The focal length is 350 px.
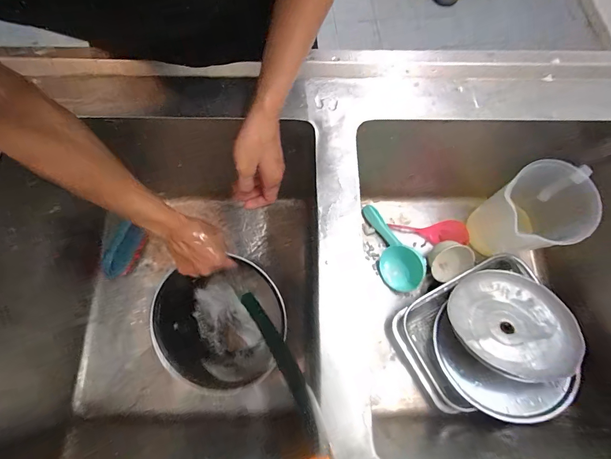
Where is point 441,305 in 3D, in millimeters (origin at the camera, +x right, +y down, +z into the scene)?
(269, 151, 690)

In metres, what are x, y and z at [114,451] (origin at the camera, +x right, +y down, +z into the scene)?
(-0.335, 0.389, 0.611)

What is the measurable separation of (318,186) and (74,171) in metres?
0.307

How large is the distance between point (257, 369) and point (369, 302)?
273mm

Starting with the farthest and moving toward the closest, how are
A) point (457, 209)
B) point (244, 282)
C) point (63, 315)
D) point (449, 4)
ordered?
point (449, 4) > point (457, 209) > point (63, 315) > point (244, 282)

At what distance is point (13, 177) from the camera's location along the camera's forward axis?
1.718 ft

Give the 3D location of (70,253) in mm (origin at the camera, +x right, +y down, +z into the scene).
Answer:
(-446, 46, 660)

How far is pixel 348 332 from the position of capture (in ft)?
2.499

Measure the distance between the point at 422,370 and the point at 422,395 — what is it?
0.175 feet

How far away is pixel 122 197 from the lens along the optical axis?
47.0cm

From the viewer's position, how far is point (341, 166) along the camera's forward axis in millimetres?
514

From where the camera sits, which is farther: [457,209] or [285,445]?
[457,209]

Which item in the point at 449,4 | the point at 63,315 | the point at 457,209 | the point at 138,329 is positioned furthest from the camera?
the point at 449,4

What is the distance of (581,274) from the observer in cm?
67.7

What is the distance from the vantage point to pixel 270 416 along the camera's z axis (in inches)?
25.36

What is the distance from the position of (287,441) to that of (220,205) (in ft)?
1.600

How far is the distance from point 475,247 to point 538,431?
35.0 centimetres

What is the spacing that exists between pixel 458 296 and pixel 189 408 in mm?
566

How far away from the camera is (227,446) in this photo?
0.630m

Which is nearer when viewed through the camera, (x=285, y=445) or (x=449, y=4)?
(x=285, y=445)

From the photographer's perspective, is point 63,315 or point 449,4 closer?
point 63,315

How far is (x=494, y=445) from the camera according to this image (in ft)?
1.789

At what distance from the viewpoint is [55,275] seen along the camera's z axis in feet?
2.047
